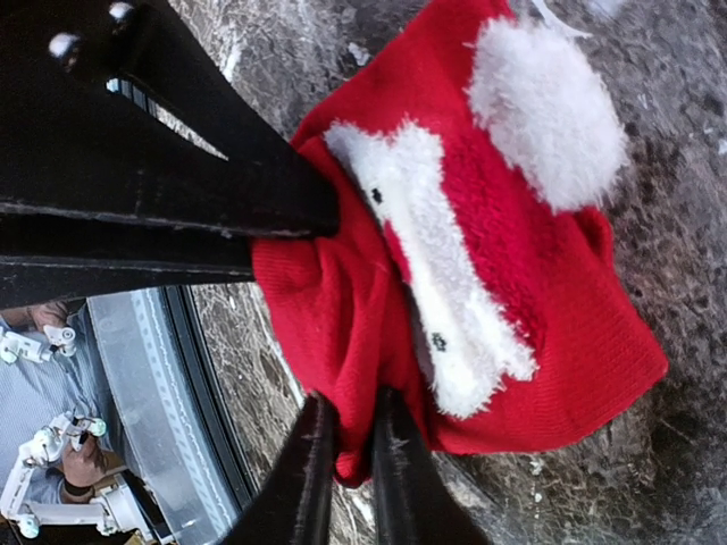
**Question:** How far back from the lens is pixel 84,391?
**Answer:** 72.8 centimeters

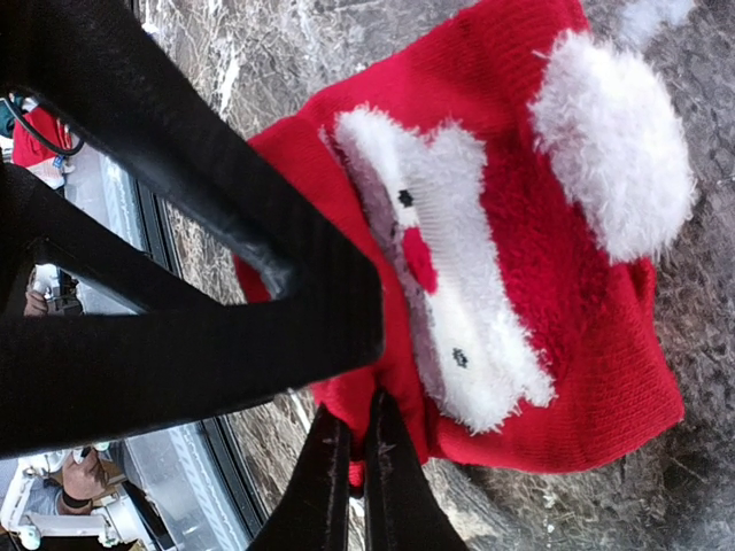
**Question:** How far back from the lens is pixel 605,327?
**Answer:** 4.9 centimeters

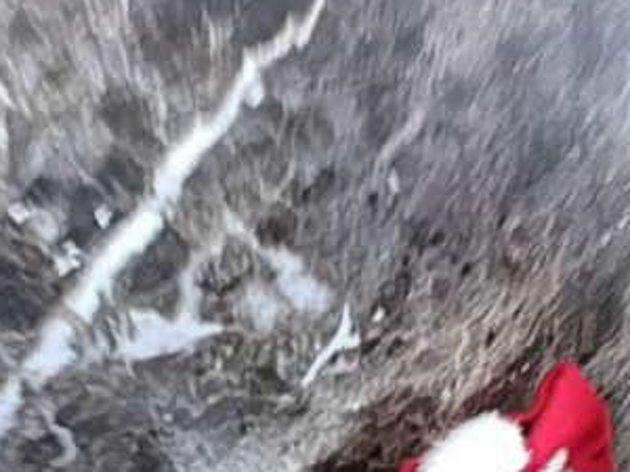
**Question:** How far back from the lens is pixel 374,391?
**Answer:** 15.0 centimeters

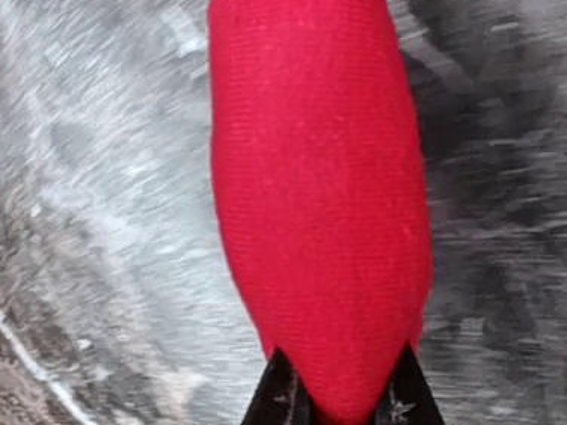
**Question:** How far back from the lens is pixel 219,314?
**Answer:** 15.5 centimeters

